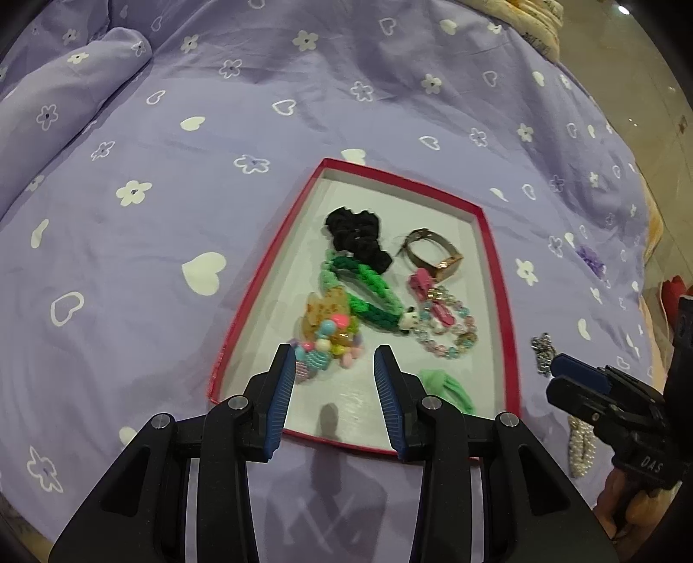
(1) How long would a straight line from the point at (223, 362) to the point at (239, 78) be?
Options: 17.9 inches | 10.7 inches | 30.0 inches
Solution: 17.9 inches
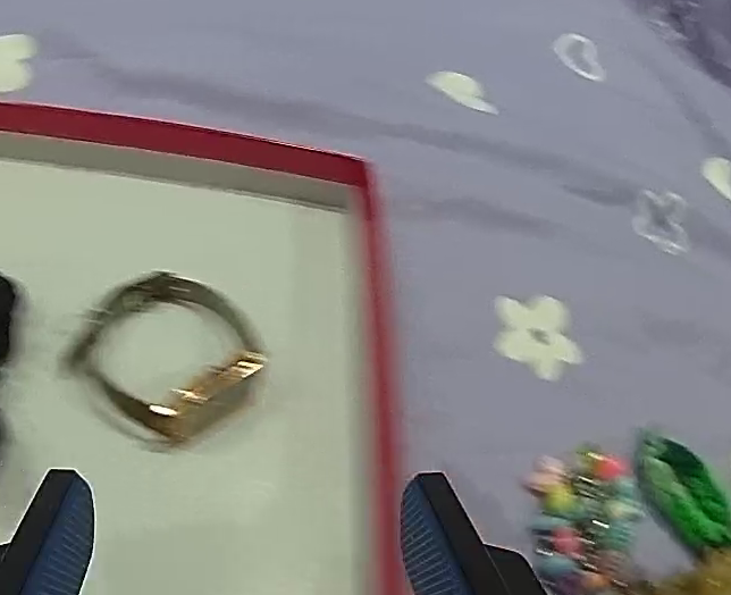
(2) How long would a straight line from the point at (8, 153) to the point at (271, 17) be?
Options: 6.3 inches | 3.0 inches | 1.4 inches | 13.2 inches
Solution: 6.3 inches
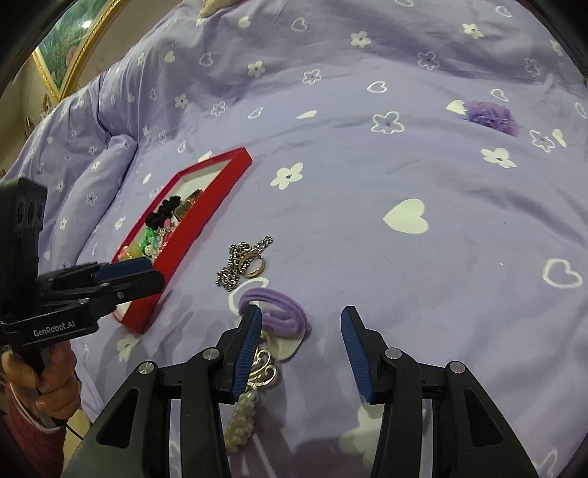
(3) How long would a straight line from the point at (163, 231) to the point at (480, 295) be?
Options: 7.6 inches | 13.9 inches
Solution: 13.9 inches
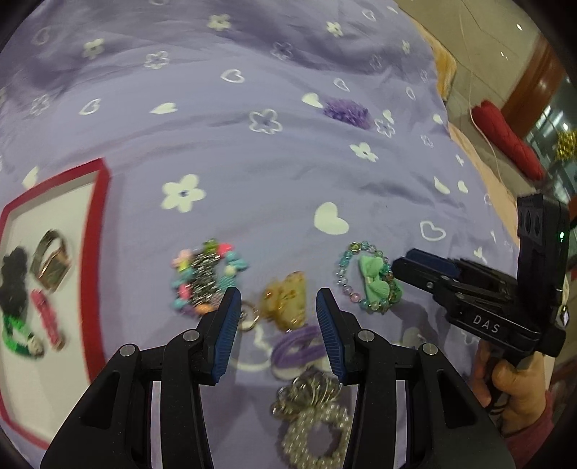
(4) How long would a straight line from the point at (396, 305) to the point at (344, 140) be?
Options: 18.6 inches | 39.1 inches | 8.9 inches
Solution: 8.9 inches
